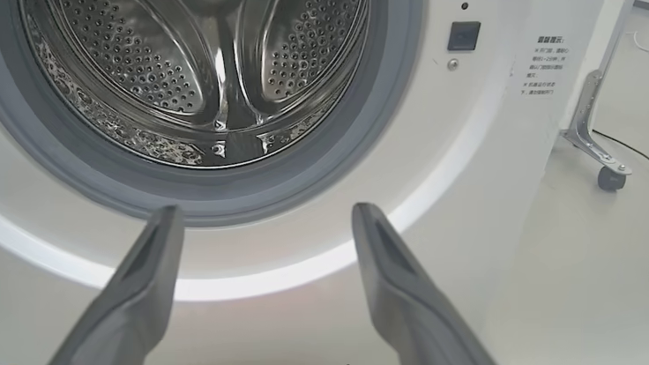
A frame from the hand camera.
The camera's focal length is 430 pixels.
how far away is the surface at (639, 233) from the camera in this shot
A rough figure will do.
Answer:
Around 0.88 m
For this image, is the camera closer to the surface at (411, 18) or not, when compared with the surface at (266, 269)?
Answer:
Yes
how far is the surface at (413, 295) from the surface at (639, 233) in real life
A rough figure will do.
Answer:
Around 0.98 m
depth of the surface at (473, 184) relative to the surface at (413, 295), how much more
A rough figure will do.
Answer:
Around 0.29 m
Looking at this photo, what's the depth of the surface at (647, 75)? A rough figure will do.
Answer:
Around 1.57 m
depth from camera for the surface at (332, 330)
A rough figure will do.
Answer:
Around 0.44 m
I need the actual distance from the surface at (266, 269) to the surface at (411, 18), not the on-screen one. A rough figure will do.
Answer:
Around 0.24 m
